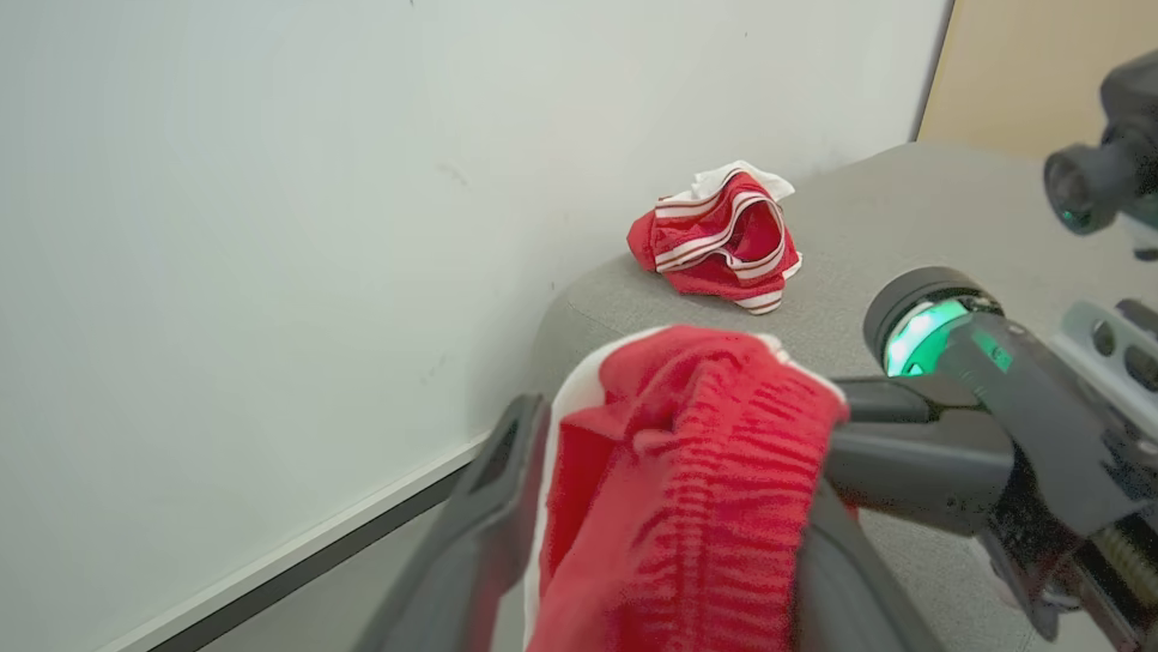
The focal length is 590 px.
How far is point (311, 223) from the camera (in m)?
0.545
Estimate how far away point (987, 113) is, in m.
1.324
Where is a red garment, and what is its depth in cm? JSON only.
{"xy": [711, 237], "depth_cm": 56.5}
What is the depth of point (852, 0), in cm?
107.0
